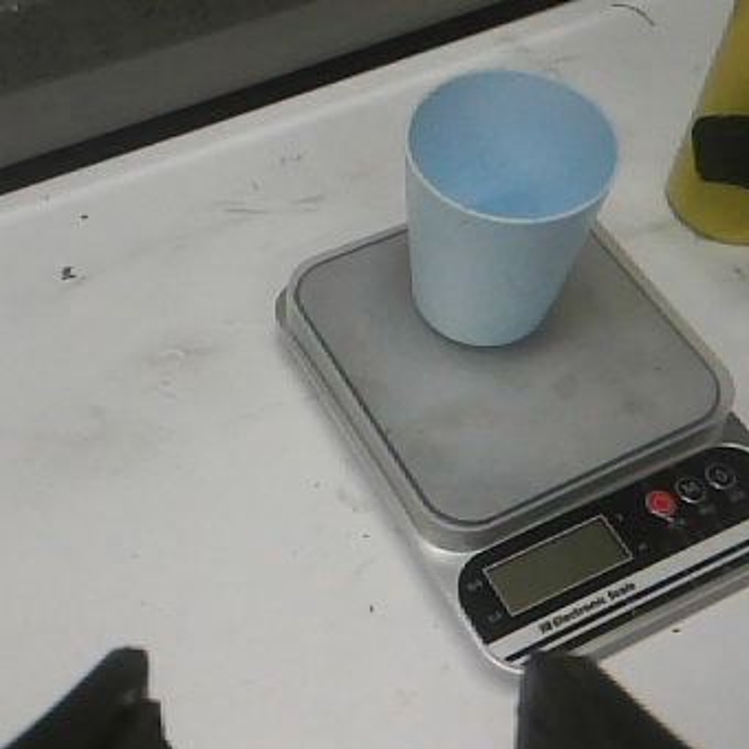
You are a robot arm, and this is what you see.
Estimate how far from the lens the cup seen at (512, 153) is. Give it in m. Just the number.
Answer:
0.415
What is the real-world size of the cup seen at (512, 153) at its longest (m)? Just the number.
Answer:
0.098
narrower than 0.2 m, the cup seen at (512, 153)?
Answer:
yep
